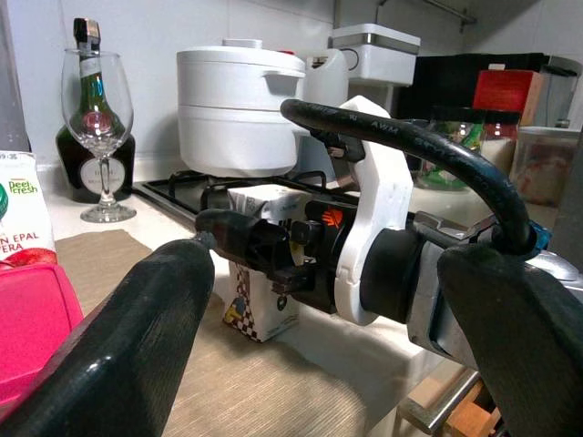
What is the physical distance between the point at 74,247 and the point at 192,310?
0.343 metres

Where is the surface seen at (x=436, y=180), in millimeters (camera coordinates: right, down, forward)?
(272, -74, 714)

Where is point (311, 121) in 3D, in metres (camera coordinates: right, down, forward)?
(0.005, -0.030, 0.113)

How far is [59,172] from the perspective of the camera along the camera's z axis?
21.05 inches

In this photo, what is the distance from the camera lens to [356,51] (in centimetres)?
80.7

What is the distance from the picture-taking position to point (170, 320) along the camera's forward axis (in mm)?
70

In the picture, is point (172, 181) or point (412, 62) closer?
point (172, 181)

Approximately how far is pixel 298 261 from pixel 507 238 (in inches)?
5.41

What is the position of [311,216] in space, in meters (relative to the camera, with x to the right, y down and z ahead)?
(0.009, -0.001, 0.207)

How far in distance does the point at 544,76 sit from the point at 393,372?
0.952m

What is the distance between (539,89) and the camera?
2.901 feet

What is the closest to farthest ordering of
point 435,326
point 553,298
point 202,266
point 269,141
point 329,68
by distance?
point 553,298, point 202,266, point 435,326, point 269,141, point 329,68

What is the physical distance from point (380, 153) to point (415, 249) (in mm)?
49

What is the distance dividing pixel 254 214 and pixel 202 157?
0.308 m

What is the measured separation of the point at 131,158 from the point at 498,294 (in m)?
0.542

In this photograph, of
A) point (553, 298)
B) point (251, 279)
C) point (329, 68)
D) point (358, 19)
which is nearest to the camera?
point (553, 298)

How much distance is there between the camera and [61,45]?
1.695ft

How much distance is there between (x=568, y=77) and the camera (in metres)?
1.007

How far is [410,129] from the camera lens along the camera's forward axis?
97 mm

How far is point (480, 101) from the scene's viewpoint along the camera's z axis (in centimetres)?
89.9

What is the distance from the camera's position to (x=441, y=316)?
0.531 ft

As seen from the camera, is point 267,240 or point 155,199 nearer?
point 267,240

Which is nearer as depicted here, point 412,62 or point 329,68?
point 329,68
